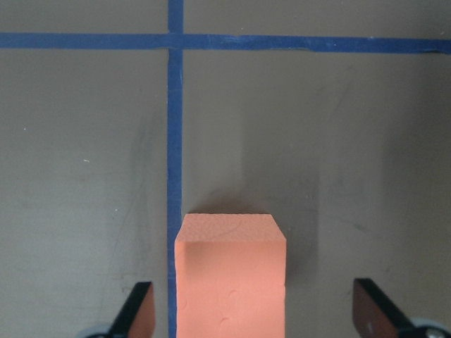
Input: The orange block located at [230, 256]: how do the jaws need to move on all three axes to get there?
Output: Left 10 mm / up 13 mm / forward 7 mm
